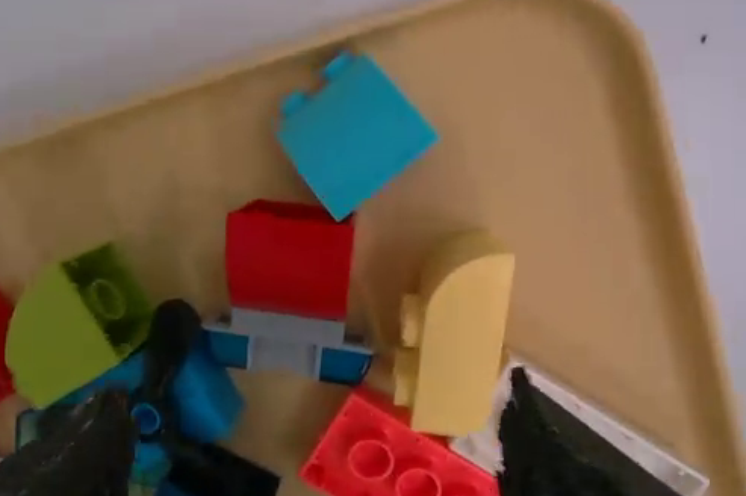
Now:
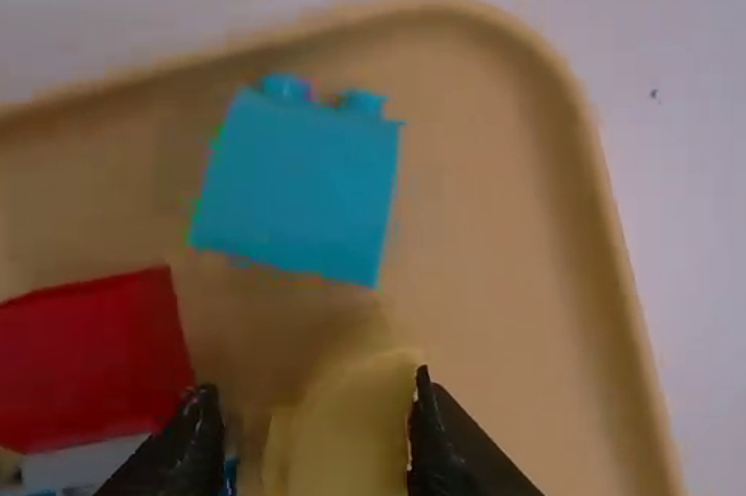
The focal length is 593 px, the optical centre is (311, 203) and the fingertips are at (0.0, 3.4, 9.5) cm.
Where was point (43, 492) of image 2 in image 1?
[242, 334]
